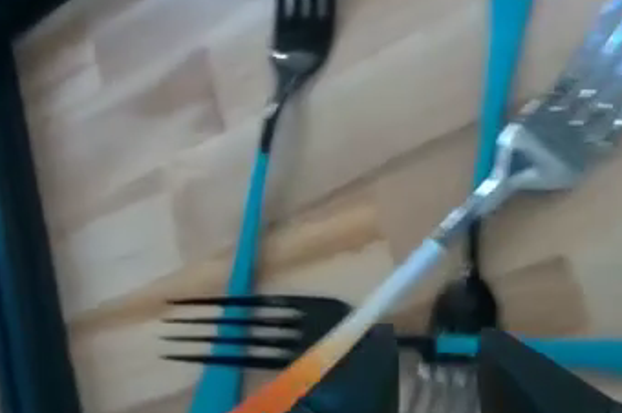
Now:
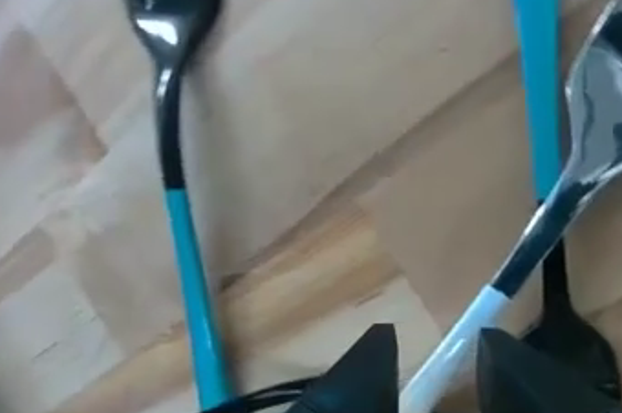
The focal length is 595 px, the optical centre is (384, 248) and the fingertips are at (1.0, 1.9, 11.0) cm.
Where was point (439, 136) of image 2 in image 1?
[427, 156]
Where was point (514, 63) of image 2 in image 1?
[476, 124]
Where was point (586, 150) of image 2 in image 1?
[502, 174]
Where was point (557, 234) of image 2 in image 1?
[475, 220]
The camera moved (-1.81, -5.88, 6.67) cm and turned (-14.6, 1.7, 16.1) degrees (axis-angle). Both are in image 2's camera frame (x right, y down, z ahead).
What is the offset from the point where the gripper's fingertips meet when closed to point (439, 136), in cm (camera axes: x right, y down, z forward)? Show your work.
In image 1: (427, 156)
Lens distortion: small
With the camera's turn undone = (427, 156) rotated by (14.6, -1.7, -16.1) degrees = (360, -14)
Parallax in y = -14 − 136 = -150 px
Pixels from centre = -14 − 248 = -262 px
Depth = (focal length × move down − pixels from centre × move ahead) / parallax = (595 × (-5.88) − (-262) × 6.67) / (-150) = (-3498.6 − (-1747.54)) / (-150) = -1751.06 / (-150) = 11.7 cm
Right of the camera = (x − centre x) × depth / focal length = (439 − 384) × 11.7 / 595 = 1.1 cm
Down from the camera = (y − centre y) × depth / focal length = (136 − 248) × 11.7 / 595 = -2.2 cm
From the fingertips = (right, down, depth) − fingertips = (1.1, -2.2, 11.7) − (1.0, 1.9, 11.0) = (0.1, -4.1, 0.7) cm
Is that point where the fingertips would close? no
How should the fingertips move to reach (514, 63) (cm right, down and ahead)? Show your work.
In image 1: (476, 124)
Lens distortion: small
With the camera's turn undone = (476, 124) rotated by (14.6, -1.7, -16.1) degrees = (402, -65)
Parallax in y = -65 − 63 = -128 px
Pixels from centre = -65 − 248 = -313 px
Depth = (focal length × move down − pixels from centre × move ahead) / parallax = (595 × (-5.88) − (-313) × 6.67) / (-128) = (-3498.6 − (-2087.71)) / (-128) = -1410.89 / (-128) = 11.0 cm
Right of the camera = (x − centre x) × depth / focal length = (514 − 384) × 11.0 / 595 = 2.4 cm
Down from the camera = (y − centre y) × depth / focal length = (63 − 248) × 11.0 / 595 = -3.4 cm
From the fingertips = (right, down, depth) − fingertips = (2.4, -3.4, 11.0) − (1.0, 1.9, 11.0) = (1.4, -5.3, 0.0) cm
Is that point where the fingertips would close? no
